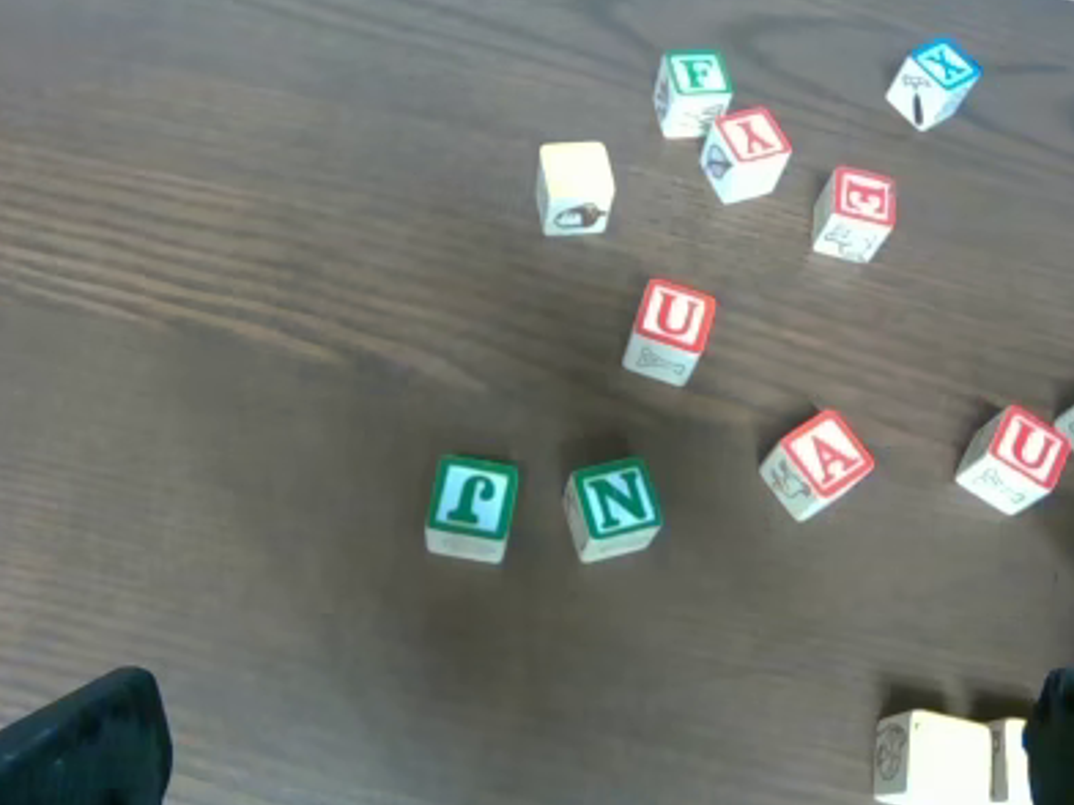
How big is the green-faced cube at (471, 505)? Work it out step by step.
Actual span ≈ 3.8 cm
Edges: (463, 558), (479, 461)
Span in the image = sqrt((479 - 463)^2 + (558 - 461)^2) = 98 px
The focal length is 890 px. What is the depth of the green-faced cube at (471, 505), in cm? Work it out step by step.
Distance from the camera = focal length * actual span / span in the image = 890 * 3.8 / 98 = 34.5 cm
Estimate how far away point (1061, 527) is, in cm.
39.1
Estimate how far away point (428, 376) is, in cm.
38.3
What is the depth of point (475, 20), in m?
0.48
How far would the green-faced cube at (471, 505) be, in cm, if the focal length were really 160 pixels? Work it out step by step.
Distance from the camera = focal length * actual span / span in the image = 160 * 3.8 / 98 = 6.2 cm
